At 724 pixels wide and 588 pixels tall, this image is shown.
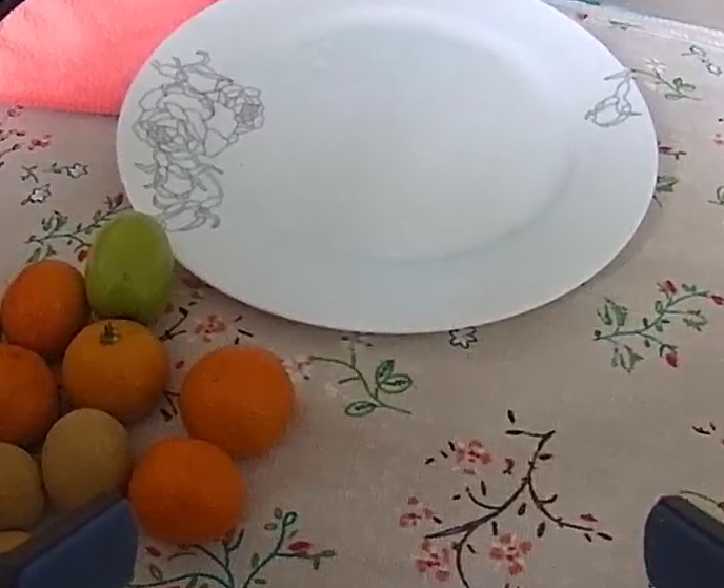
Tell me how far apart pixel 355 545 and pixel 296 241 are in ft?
0.35

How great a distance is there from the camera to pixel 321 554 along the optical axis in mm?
198

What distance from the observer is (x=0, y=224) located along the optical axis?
27.9 cm

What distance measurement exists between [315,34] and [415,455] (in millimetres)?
201

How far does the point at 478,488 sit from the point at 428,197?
0.371ft

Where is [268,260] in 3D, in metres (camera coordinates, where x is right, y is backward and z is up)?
(-0.030, -0.251, 0.011)

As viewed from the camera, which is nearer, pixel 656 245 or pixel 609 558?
pixel 609 558

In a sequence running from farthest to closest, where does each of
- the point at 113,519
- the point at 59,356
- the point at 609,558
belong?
the point at 59,356 → the point at 609,558 → the point at 113,519

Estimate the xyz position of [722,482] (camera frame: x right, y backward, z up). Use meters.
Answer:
(0.107, -0.212, -0.056)

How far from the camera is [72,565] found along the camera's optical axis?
10.2cm

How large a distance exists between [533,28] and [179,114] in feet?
0.52

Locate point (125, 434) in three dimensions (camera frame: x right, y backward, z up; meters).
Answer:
(-0.064, -0.204, -0.038)

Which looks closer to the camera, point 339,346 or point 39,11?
point 339,346

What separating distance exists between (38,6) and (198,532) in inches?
10.28

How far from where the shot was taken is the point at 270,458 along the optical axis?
21.6cm

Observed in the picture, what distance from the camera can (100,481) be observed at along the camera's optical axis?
0.635 ft

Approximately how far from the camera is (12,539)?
7.08 inches

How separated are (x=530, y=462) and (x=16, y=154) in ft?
0.79

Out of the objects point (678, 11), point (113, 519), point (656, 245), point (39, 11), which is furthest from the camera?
point (678, 11)

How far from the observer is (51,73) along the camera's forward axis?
12.51 inches

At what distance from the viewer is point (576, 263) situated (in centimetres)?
25.0

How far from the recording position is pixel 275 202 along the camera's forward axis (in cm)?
27.5

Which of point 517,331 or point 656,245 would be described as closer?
point 517,331
